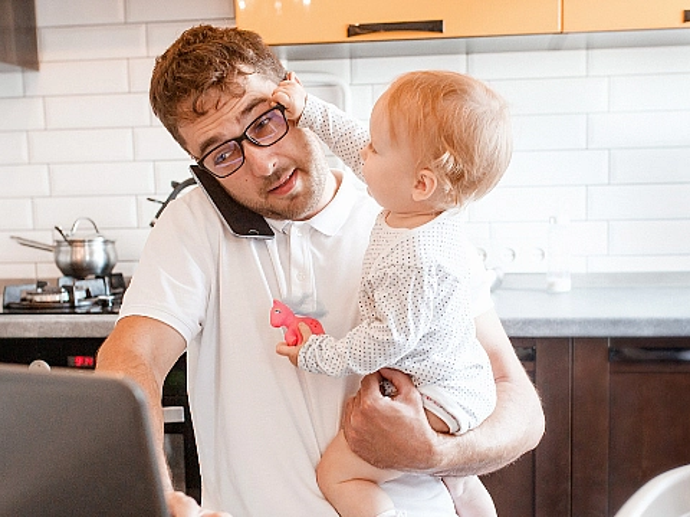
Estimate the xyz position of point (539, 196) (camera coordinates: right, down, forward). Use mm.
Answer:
(613, -197, 2450)

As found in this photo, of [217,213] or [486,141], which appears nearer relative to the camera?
[486,141]

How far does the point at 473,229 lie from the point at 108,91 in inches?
50.1

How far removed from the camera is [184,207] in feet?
4.21

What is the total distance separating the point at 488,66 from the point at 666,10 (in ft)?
1.95

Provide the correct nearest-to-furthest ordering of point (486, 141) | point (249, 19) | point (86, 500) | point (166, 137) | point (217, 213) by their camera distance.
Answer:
1. point (86, 500)
2. point (486, 141)
3. point (217, 213)
4. point (249, 19)
5. point (166, 137)

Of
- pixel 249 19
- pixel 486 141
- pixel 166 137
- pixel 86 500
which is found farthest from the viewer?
pixel 166 137

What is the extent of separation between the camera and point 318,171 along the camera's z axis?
1322 millimetres

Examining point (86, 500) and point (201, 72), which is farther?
point (201, 72)

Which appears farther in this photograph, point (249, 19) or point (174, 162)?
point (174, 162)

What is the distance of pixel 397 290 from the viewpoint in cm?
110

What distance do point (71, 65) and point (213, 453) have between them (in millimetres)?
1770

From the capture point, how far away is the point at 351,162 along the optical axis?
132cm

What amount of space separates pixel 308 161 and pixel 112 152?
149 cm

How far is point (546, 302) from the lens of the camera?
7.05 ft

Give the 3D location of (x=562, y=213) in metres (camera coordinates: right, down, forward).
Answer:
(0.68, -0.14, 2.44)

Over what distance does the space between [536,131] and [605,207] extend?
0.32m

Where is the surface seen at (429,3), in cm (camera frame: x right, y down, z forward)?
(22, -67, 205)

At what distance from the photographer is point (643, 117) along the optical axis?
238 centimetres

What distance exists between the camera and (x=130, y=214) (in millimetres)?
2626

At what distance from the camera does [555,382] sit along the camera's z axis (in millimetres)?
1920

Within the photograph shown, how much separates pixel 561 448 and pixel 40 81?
6.53 ft

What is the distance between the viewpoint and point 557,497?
6.42 ft
